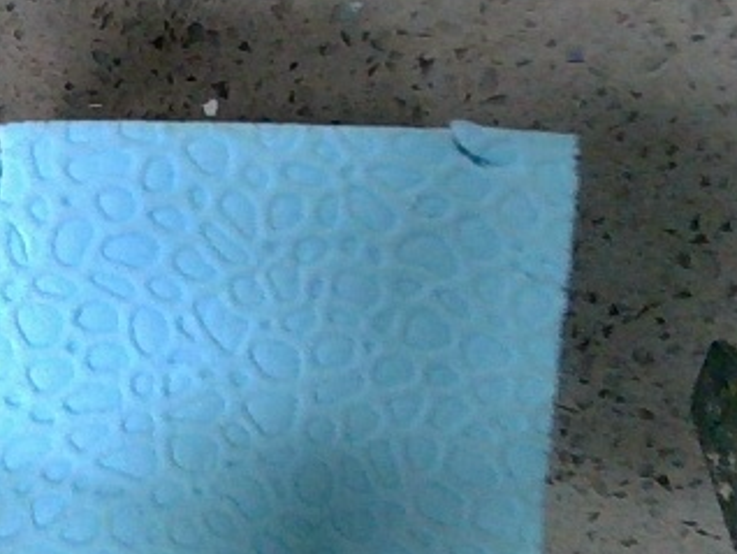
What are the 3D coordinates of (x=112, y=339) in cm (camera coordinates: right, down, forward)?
(-2.2, 0.5, 7.7)

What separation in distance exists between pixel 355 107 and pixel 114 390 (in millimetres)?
73

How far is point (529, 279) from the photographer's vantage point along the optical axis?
83 millimetres

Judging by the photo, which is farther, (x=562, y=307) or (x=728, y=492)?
(x=728, y=492)

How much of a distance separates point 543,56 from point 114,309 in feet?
0.291

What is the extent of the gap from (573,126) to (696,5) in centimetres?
2.6

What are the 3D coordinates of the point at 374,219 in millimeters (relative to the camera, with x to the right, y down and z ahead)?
(0, -5, 80)

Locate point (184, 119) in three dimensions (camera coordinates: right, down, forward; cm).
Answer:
(-2.7, -2.4, 13.5)

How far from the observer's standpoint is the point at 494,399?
0.274 ft

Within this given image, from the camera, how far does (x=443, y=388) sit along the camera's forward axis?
0.083 meters

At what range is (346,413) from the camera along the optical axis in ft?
0.267

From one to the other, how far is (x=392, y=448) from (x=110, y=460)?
0.080 feet

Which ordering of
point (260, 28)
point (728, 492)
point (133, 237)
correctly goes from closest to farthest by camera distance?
1. point (133, 237)
2. point (728, 492)
3. point (260, 28)

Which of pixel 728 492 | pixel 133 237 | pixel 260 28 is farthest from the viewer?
pixel 260 28

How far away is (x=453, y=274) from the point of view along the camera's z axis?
0.267 ft

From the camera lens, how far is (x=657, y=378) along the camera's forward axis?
5.99 inches

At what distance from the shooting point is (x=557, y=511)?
152 millimetres

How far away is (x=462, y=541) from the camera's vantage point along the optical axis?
3.34 inches

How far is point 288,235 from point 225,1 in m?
0.068

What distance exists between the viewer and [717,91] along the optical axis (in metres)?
0.148

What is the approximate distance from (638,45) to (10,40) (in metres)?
0.094

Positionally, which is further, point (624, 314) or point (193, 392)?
point (624, 314)
